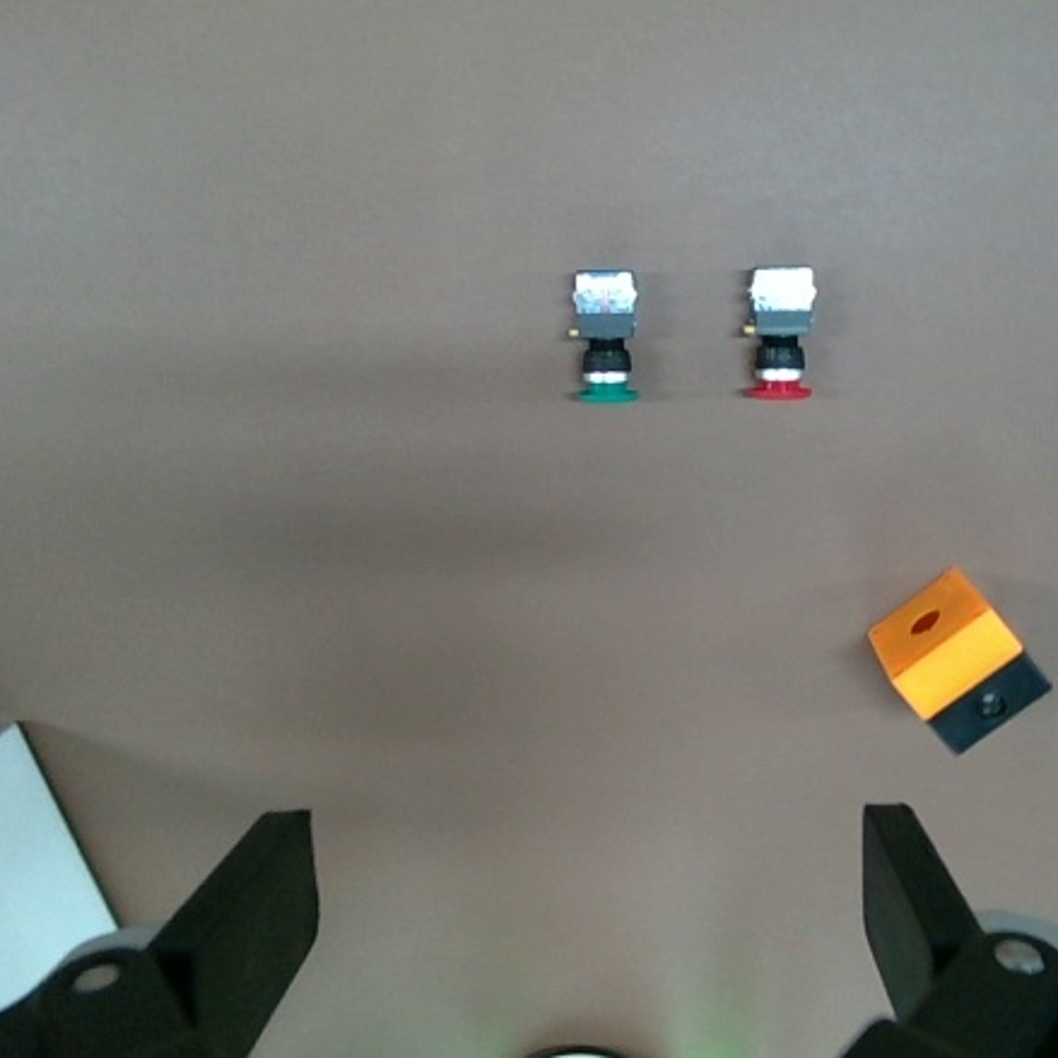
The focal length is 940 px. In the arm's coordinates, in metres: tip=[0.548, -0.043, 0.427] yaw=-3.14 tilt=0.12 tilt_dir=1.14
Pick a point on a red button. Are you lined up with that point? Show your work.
Red button: at (779, 336)
Where the gripper would land: (662, 422)
Error right in the picture: about 0.071 m
Error up in the picture: about 0.054 m
Picture right, in the arm's axes = (cos(yaw), sin(yaw)) = (cos(-3.14), sin(-3.14)) = (-1.000, -0.002)
Picture up, in the arm's axes = (-sin(yaw), cos(yaw)) = (0.002, -1.000)
Move = error right * picture right + error up * picture up = 0.071 * (-1.000, -0.002) + 0.054 * (0.002, -1.000) = (-0.071, -0.054) m
New position = tip + move = (0.548, -0.043) + (-0.071, -0.054) = (0.477, -0.097) m
Distance to move = sqrt((-0.071)^2 + (-0.054)^2) = 0.089 m
Lined up (within 0.02 m)? 0.089 >= 0.02, so no
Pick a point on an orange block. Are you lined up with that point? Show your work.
Orange block: at (960, 656)
Where the gripper would land: (662, 422)
Error right in the picture: about 0.174 m
Error up in the picture: about -0.127 m
Picture right, in the arm's axes = (cos(yaw), sin(yaw)) = (cos(-3.14), sin(-3.14)) = (-1.000, -0.002)
Picture up, in the arm's axes = (-sin(yaw), cos(yaw)) = (0.002, -1.000)
Move = error right * picture right + error up * picture up = 0.174 * (-1.000, -0.002) + (-0.127) * (0.002, -1.000) = (-0.174, 0.127) m
New position = tip + move = (0.548, -0.043) + (-0.174, 0.127) = (0.374, 0.084) m
Distance to move = sqrt((-0.174)^2 + 0.127^2) = 0.215 m
Lined up (within 0.02 m)? 0.215 >= 0.02, so no
